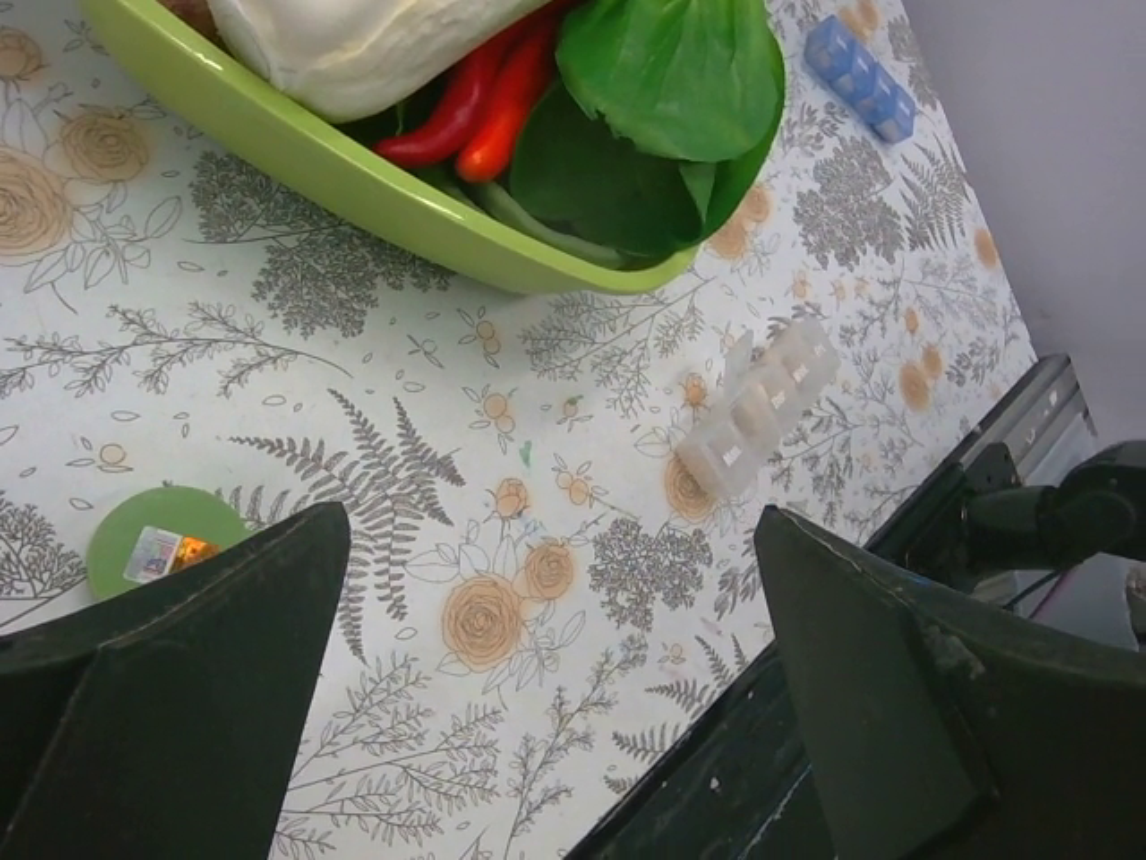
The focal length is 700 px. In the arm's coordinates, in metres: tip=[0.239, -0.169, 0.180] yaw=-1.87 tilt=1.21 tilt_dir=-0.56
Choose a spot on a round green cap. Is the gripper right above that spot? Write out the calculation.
Round green cap: pixel (158, 543)
Where the gripper would land: (326, 562)
Gap right in the image ≈ -0.061 m
Gap up in the image ≈ 0.002 m
Image right, in the arm's axes = (cos(yaw), sin(yaw)) = (cos(-1.87), sin(-1.87)) = (-0.295, -0.956)
Image up, in the arm's axes = (-sin(yaw), cos(yaw)) = (0.956, -0.295)
Move = gap right × image right + gap up × image up = -0.061 × (-0.295, -0.956) + 0.002 × (0.956, -0.295) = (0.020, 0.058) m
New position = tip + move = (0.239, -0.169) + (0.020, 0.058) = (0.259, -0.111) m
Distance to move = √(0.020² + 0.058²) = 0.061 m
Lined up (within 0.02 m)? 0.061 ≥ 0.02, so no
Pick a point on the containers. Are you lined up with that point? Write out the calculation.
Containers: pixel (758, 405)
Where the gripper would land: (326, 562)
Gap right in the image ≈ 0.226 m
Gap up in the image ≈ 0.097 m
Image right, in the arm's axes = (cos(yaw), sin(yaw)) = (cos(-1.87), sin(-1.87)) = (-0.295, -0.956)
Image up, in the arm's axes = (-sin(yaw), cos(yaw)) = (0.956, -0.295)
Move = gap right × image right + gap up × image up = 0.226 × (-0.295, -0.956) + 0.097 × (0.956, -0.295) = (0.026, -0.245) m
New position = tip + move = (0.239, -0.169) + (0.026, -0.245) = (0.265, -0.414) m
Distance to move = √(0.026² + (-0.245)²) = 0.246 m
Lined up (within 0.02 m)? 0.246 ≥ 0.02, so no
